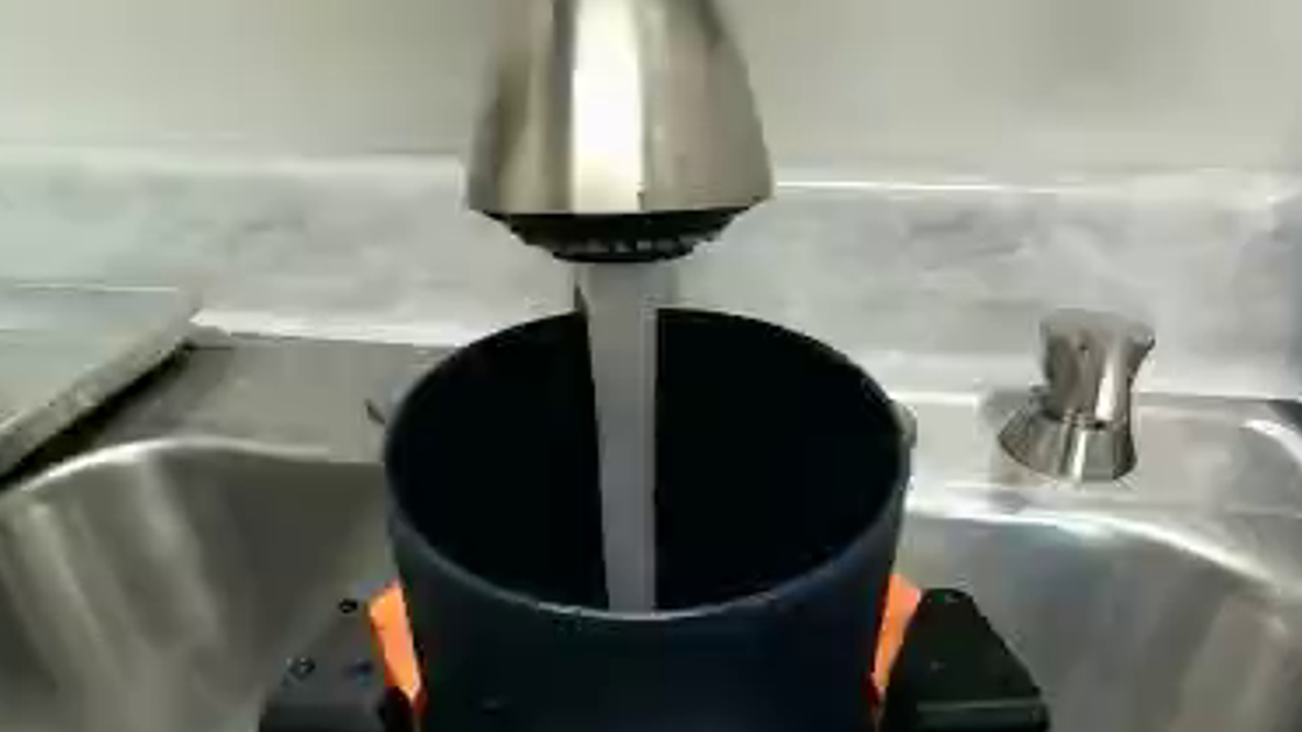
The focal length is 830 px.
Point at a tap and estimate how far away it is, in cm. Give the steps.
Location: (1072, 432)
Edges: (1063, 479), (1088, 313)
Size in pixels = √((1088 - 1063)² + (479 - 313)²) = 168 px
Real size ≈ 6.7 cm
Depth = focal length · real size / size in pixels = 830 · 6.7 / 168 = 33.1 cm
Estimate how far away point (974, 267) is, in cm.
40.3
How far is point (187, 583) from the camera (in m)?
0.404
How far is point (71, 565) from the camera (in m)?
0.372
